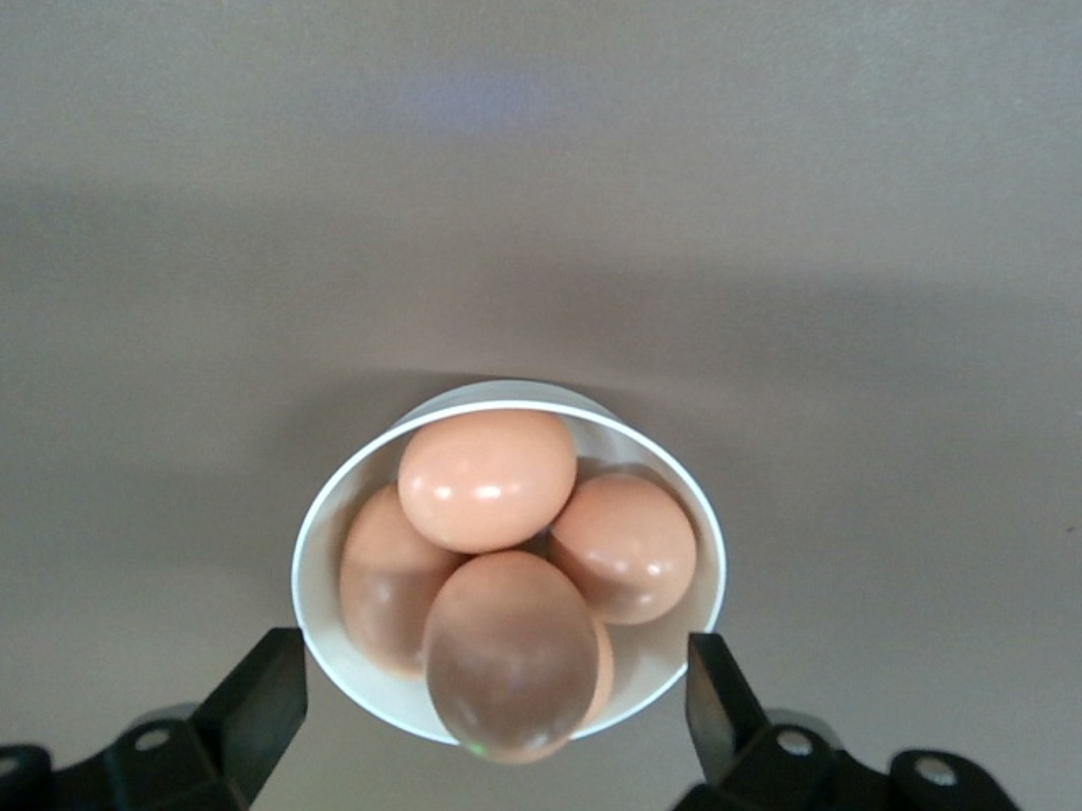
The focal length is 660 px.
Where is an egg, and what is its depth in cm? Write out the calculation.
Location: (486, 477)
Opposite edges: (402, 495), (575, 466)
Size in pixels = √((575 - 402)² + (495 - 466)²) = 175 px
Real size ≈ 4.7 cm
Depth = focal length × real size / size in pixels = 660 × 4.7 / 175 = 17.7 cm
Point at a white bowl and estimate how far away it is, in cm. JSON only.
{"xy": [651, 651], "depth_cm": 19.7}
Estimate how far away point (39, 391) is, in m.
0.195
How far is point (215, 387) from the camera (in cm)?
19.8
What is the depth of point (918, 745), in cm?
28.0
